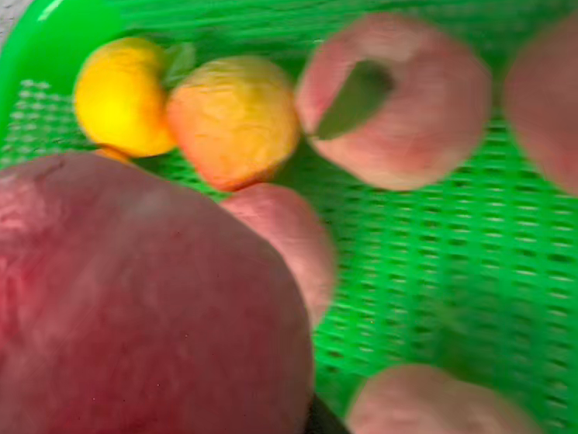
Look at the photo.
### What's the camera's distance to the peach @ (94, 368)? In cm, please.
Its depth is about 6.9 cm.

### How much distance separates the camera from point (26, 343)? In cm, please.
It's about 6.7 cm away.

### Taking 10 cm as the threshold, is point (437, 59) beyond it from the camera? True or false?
True.

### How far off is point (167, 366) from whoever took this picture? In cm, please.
Around 7.3 cm.

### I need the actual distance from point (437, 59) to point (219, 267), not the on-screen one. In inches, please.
Just about 7.5 in.

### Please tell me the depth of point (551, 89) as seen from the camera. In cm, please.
About 23.7 cm.

